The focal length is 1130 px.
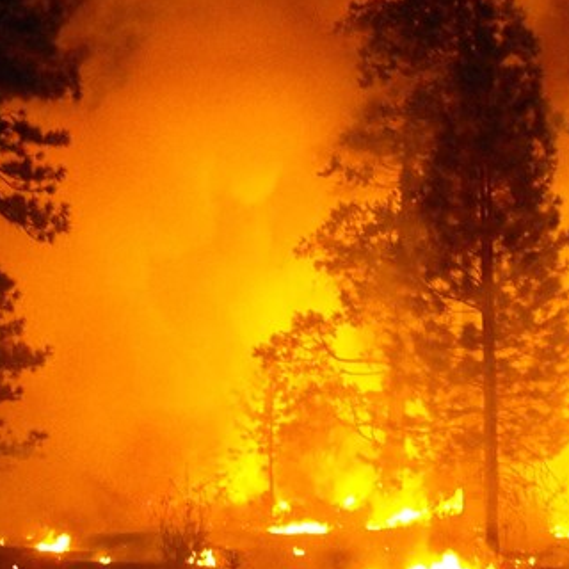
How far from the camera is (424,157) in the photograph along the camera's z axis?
20923mm

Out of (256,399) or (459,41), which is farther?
(256,399)

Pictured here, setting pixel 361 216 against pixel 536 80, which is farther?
pixel 361 216

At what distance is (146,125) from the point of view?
89.4 ft

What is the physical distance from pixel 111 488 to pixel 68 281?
15.8 feet

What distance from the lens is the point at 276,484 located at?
23.5 meters

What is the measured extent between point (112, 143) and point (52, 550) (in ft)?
43.5

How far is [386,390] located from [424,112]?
512 cm

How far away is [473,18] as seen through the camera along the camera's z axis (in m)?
19.5

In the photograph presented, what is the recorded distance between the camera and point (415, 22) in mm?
20473

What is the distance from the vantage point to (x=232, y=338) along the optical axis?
25894 millimetres

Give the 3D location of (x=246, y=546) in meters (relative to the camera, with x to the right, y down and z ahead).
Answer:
(-0.55, 3.84, 16.63)

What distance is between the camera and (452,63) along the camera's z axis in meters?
18.9

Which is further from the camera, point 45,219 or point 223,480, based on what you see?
point 223,480

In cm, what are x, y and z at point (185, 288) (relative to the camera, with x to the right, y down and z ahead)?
(-225, 10, 2627)

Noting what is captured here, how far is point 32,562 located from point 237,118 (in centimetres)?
1577

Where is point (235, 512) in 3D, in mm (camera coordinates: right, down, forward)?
(-946, 4476, 22254)

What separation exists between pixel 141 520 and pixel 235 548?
23.5 ft

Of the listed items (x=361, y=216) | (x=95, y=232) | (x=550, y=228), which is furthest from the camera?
(x=95, y=232)

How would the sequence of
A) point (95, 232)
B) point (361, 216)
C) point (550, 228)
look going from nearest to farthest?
point (550, 228) → point (361, 216) → point (95, 232)

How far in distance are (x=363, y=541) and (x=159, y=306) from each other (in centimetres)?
1009

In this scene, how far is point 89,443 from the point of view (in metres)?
24.1

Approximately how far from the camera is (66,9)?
806 inches
